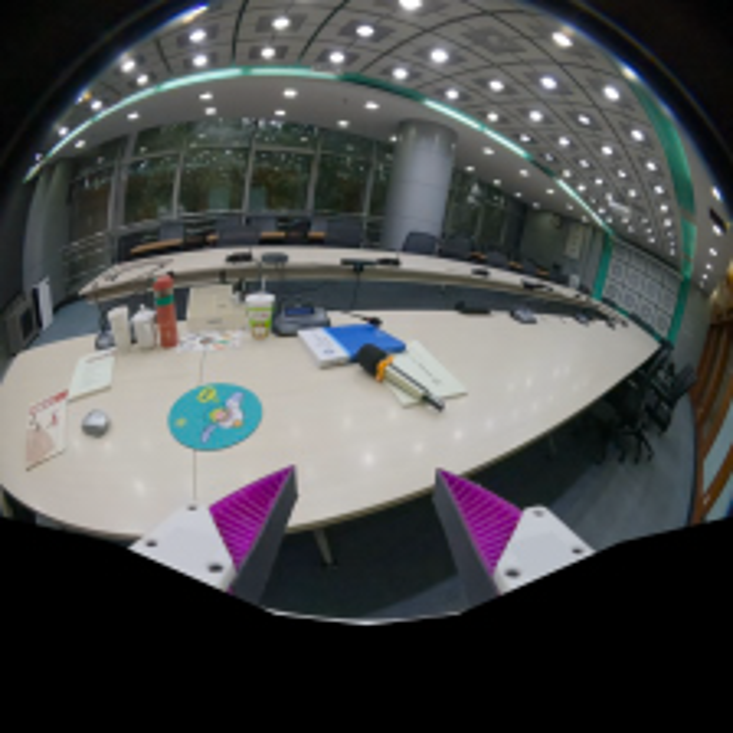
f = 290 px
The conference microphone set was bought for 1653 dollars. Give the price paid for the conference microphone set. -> 1653 dollars
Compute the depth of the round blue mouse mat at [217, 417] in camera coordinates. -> The round blue mouse mat at [217, 417] sits about 21.3 in away.
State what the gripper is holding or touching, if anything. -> The gripper isn't holding or touching anything.
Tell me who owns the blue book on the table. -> Can't tell from the photo.
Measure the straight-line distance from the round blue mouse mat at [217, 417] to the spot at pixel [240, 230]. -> Close to 102.4 in.
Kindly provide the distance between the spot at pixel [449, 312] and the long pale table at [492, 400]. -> My estimate is 30.3 in.
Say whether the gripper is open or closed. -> It is open.
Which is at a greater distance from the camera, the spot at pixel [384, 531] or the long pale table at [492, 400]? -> I'd go with the spot at pixel [384, 531].
